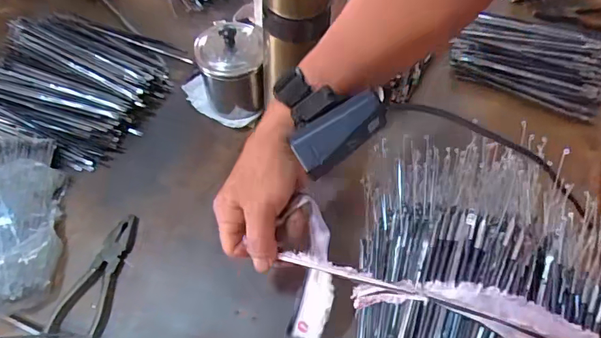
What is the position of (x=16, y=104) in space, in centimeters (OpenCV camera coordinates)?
(-34.0, -7.8, 53.9)

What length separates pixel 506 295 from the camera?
297 mm

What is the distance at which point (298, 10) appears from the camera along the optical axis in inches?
15.55

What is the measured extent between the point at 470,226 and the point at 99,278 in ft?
1.18

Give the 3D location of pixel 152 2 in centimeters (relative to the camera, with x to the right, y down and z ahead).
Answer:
(-21.9, -24.7, 66.7)

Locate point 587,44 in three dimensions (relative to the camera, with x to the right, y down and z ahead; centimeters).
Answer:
(39.1, -16.9, 61.4)

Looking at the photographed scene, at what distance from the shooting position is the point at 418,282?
31.0 cm

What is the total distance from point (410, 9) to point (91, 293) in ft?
1.29

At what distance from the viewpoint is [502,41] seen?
63.4 cm

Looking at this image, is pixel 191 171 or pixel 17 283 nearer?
pixel 17 283

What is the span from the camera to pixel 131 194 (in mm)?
522

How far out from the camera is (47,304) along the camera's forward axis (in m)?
0.45

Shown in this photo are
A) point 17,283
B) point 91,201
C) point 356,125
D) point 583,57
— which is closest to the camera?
point 356,125

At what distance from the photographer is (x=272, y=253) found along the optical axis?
355 millimetres

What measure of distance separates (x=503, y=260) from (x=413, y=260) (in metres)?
0.06

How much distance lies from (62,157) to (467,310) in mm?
464

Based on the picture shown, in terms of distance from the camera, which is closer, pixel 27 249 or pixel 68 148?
pixel 27 249

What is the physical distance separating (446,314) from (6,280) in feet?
1.30

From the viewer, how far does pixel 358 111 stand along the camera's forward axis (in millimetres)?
303

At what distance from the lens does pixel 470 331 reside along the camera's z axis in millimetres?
291

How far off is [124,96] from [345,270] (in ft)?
1.17

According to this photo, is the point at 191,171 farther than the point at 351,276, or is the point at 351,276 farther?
the point at 191,171

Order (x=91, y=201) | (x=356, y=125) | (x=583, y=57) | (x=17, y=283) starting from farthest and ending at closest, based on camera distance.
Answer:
(x=583, y=57) → (x=91, y=201) → (x=17, y=283) → (x=356, y=125)
